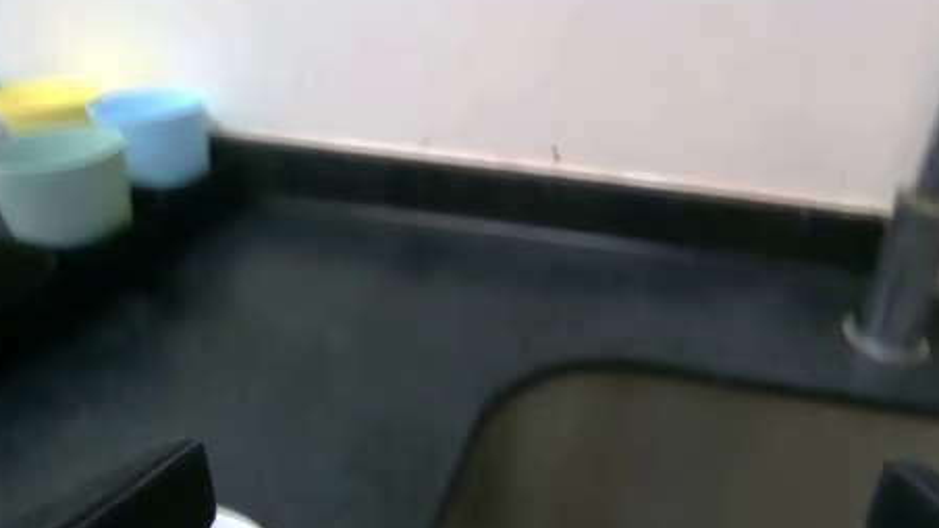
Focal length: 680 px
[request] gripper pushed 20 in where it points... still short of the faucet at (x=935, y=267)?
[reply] no
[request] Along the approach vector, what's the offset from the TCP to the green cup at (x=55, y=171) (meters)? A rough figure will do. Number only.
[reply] 0.27
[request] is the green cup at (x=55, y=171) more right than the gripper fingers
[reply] no
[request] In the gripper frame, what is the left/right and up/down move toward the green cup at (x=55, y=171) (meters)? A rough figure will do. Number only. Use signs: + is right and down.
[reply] (-0.28, 0.06)
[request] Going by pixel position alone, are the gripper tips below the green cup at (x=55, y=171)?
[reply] yes
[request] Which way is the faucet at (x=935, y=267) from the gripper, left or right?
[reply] right
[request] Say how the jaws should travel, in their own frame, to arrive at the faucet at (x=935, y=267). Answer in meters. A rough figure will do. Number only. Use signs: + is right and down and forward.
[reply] (0.20, 0.10, 0.24)
